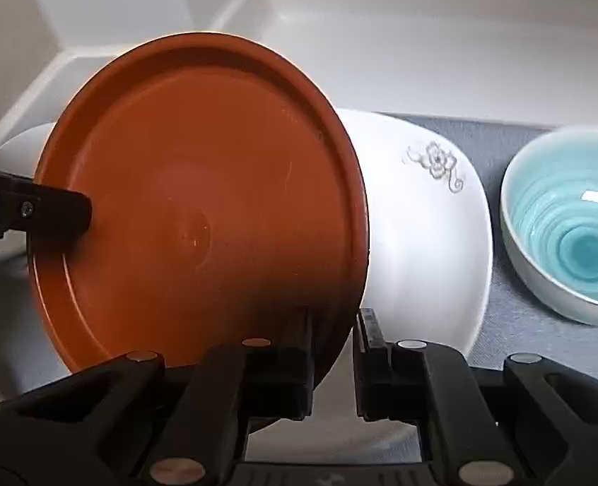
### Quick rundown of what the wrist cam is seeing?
A round reddish-brown plate is tilted up close to the black gripper, covering part of a white plate with a small floral motif. A bowl with a teal inside sits off to the right on a grey surface. Another white piece shows at the left edge.

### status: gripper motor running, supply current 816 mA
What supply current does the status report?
816 mA

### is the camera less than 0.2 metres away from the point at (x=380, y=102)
No

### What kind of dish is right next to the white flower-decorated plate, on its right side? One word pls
Bowl

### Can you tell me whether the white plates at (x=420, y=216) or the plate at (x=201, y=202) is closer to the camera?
The plate

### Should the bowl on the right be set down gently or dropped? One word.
Gently

